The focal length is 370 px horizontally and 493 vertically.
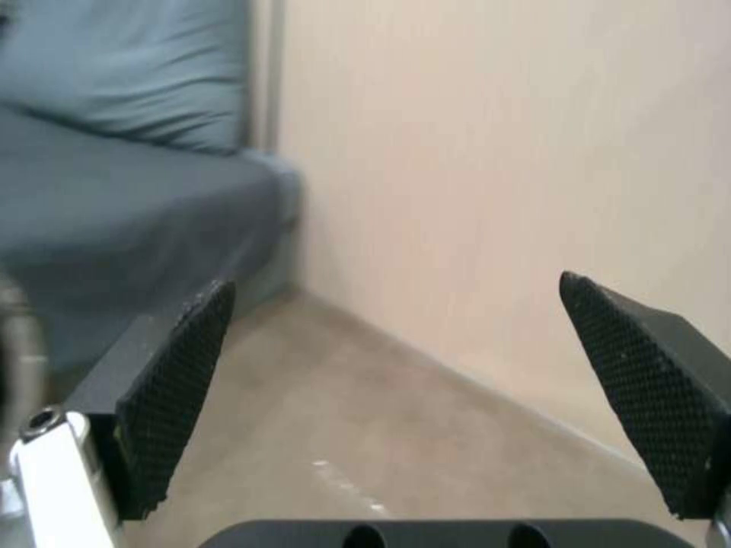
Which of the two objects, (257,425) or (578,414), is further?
(578,414)

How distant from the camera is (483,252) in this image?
2.896 ft

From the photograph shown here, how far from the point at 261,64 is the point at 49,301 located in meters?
0.724

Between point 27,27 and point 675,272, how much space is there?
1.556 m

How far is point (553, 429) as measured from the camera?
35.11 inches

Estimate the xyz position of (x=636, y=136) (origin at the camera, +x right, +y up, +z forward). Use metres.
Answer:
(0.501, 0.193, 0.680)

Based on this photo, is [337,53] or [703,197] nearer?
[703,197]

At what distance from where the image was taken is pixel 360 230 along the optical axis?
103.9 cm

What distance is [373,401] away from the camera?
0.855 m

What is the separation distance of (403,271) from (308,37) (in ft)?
1.719

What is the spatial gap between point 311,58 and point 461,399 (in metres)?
0.765

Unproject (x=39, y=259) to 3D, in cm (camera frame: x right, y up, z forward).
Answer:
(-45.9, 1.6, 51.6)

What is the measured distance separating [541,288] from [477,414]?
0.873ft

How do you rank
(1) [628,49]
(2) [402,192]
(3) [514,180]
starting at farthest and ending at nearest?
(2) [402,192] → (3) [514,180] → (1) [628,49]

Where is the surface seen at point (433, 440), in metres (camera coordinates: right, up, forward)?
(0.144, -0.266, 0.796)

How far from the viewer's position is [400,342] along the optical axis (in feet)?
3.455

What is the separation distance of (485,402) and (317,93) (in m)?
0.744

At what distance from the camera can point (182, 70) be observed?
3.061ft

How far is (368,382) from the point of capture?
2.963ft

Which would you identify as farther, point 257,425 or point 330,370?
point 330,370

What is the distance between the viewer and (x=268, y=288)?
108.4 cm

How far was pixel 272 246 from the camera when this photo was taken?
1.005 m

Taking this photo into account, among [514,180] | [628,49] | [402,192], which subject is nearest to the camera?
[628,49]
